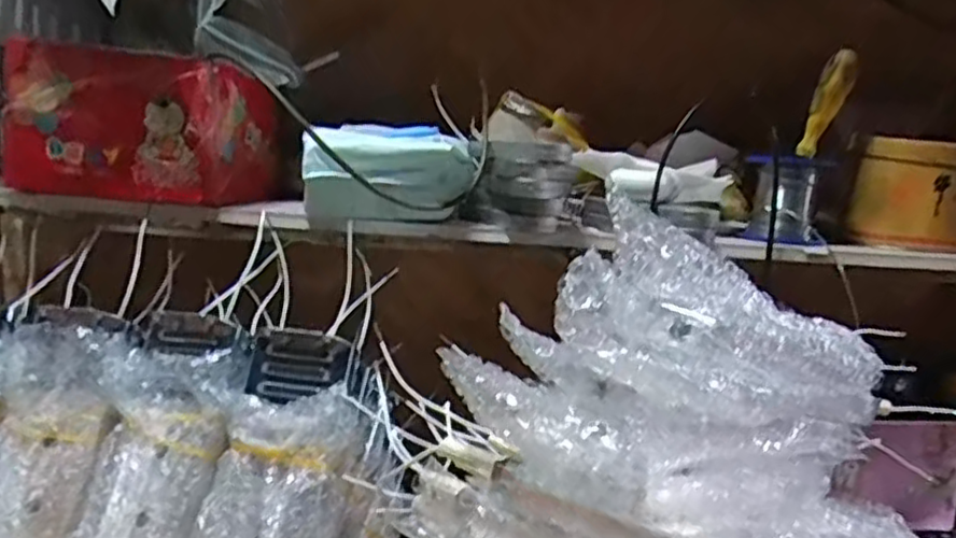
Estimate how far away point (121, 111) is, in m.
0.47
